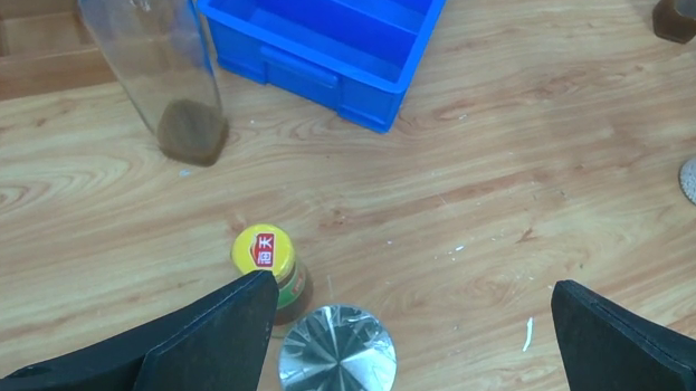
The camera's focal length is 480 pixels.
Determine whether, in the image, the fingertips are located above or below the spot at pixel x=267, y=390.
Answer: In the image, the fingertips are above the spot at pixel x=267, y=390.
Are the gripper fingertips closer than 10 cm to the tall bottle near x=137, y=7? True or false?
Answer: False.
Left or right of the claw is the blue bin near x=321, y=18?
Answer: That's left.
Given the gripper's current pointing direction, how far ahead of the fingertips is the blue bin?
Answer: 40.7 cm from the fingertips.
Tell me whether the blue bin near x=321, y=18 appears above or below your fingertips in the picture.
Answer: The blue bin near x=321, y=18 appears above the fingertips in the picture.
